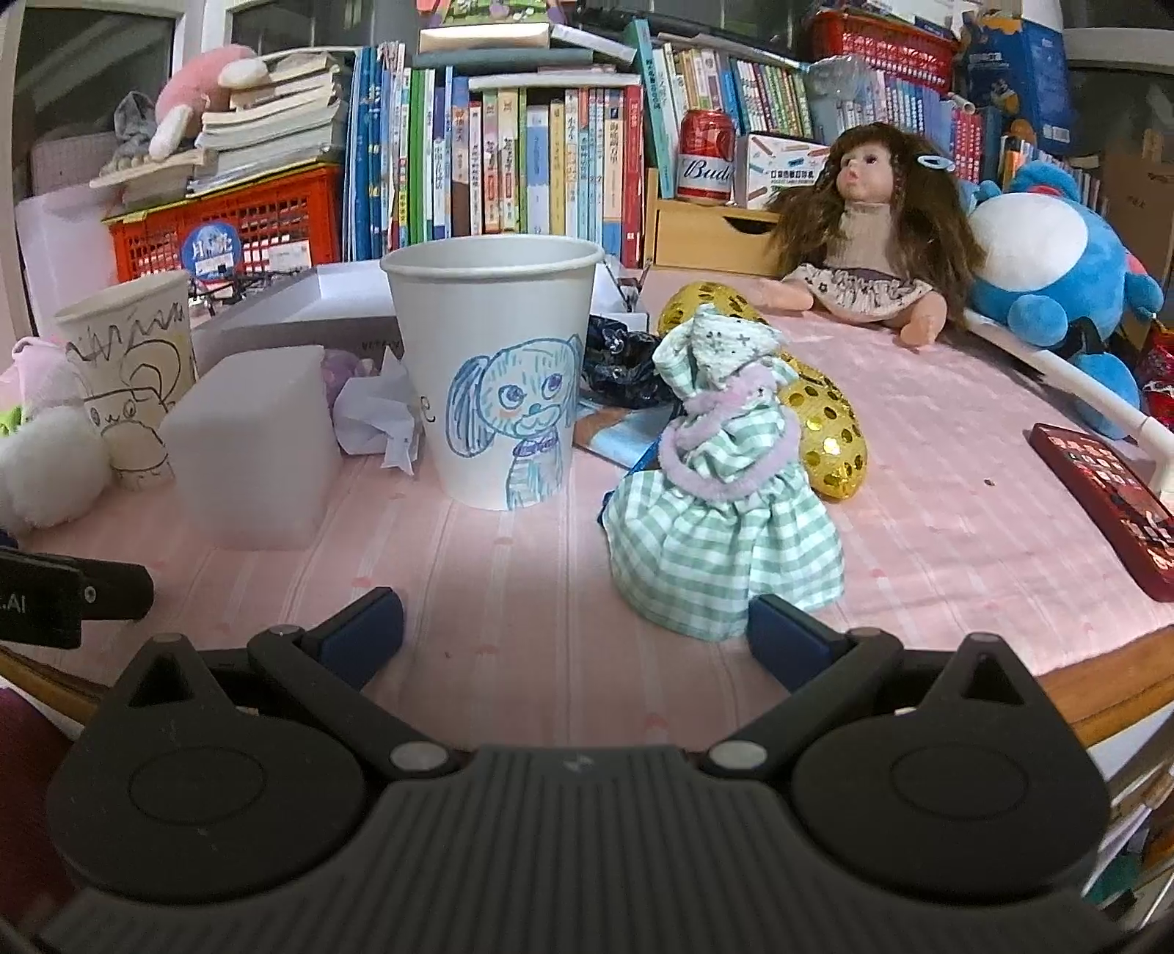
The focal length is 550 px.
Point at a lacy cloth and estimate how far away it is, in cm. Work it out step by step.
Location: (711, 531)
Edge pixels: (667, 336), (744, 628)
Size in pixels = sqrt((744 - 667)**2 + (628 - 336)**2) = 302 px
Actual size ~ 9.0 cm
Distance = focal length * actual size / size in pixels = 550 * 9.0 / 302 = 16.4 cm
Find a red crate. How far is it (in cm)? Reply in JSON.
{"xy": [287, 210], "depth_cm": 54.3}
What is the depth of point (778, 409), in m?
0.149
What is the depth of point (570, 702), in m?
0.130
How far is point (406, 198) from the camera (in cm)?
58.5
